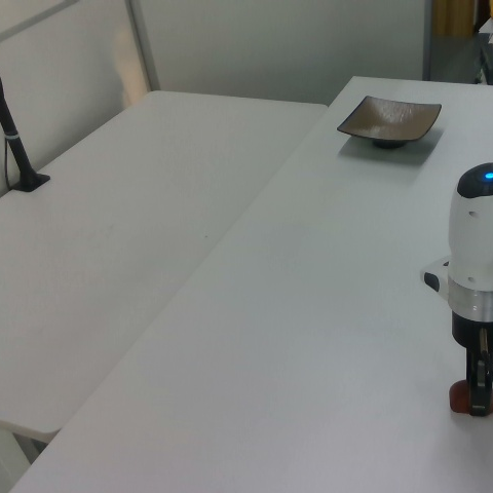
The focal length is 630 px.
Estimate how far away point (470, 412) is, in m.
0.860
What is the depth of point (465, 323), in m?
0.774
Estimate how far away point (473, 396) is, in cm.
79.7
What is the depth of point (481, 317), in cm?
74.7
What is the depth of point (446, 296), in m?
0.779
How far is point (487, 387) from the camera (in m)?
0.779
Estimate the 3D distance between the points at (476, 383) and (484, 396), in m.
0.026
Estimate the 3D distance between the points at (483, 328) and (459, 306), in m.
0.048
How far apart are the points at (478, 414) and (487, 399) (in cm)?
6.7
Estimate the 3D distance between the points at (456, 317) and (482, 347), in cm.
4.8
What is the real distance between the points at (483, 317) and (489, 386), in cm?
9.5
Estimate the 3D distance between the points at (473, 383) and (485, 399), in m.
0.032
